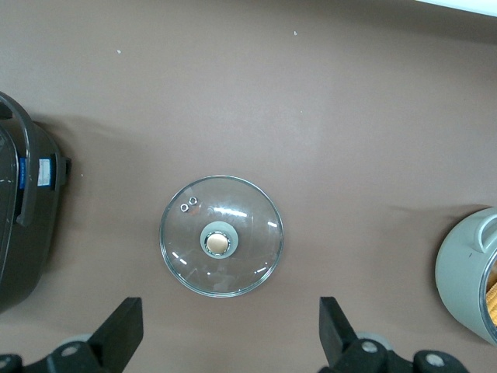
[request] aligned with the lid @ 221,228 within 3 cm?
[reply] no
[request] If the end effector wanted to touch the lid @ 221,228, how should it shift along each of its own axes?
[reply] left 4.5 cm, down 4.4 cm, forward 39.2 cm
